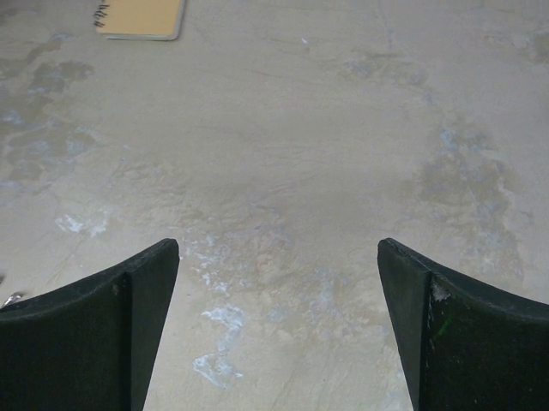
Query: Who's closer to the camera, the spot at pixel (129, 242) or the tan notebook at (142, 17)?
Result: spot at pixel (129, 242)
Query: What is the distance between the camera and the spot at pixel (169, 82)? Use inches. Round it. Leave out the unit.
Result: 13
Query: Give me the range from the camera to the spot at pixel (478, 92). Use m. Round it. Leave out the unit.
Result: 0.33
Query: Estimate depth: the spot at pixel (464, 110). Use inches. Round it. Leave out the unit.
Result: 13
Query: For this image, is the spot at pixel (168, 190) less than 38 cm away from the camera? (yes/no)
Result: yes
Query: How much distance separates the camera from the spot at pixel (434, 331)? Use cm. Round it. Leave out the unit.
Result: 10
